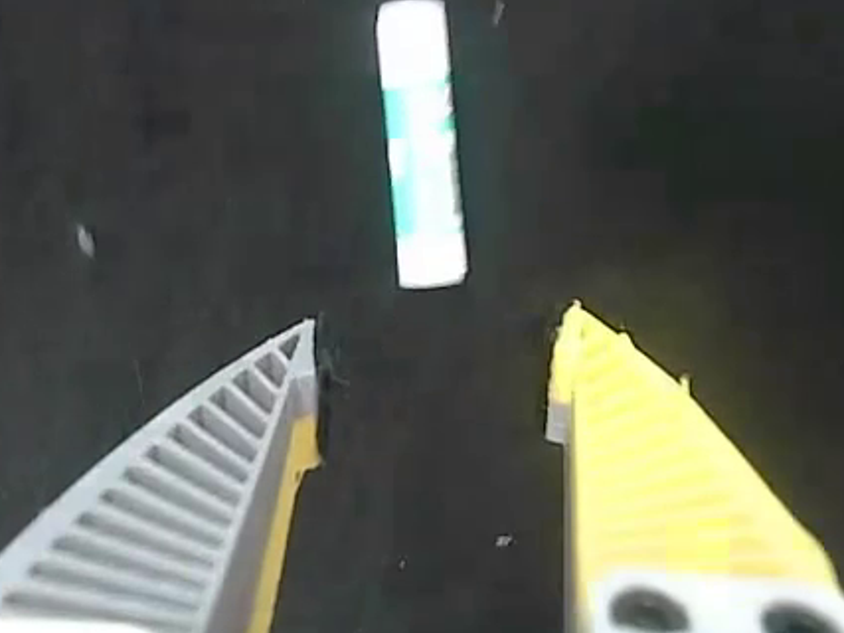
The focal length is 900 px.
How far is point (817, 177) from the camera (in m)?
0.28
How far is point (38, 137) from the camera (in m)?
0.26
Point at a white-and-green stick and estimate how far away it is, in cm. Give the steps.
Location: (420, 143)
Endpoints: (386, 146), (455, 140)
Apparent size = sqrt((455 - 386)**2 + (146 - 140)**2) = 69 px
Actual size ~ 2.0 cm
Distance from the camera = focal length * actual size / apparent size = 900 * 2.0 / 69 = 26.1 cm
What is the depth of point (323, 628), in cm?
27.3
